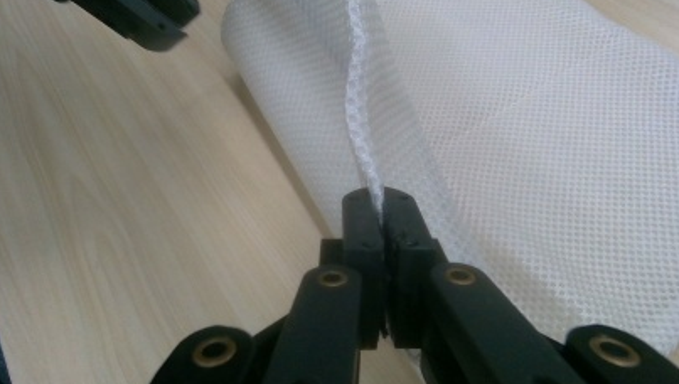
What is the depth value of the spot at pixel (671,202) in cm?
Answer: Approximately 19.5 centimeters.
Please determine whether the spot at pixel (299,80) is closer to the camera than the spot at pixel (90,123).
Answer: Yes
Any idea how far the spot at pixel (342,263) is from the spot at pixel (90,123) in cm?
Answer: I get 25.5 centimeters.
